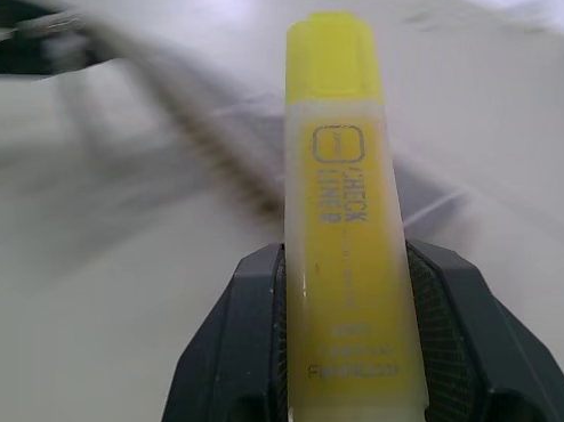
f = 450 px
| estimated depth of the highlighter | 90 millimeters |
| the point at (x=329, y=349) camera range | 75 millimeters |
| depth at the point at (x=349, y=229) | 87 millimeters |
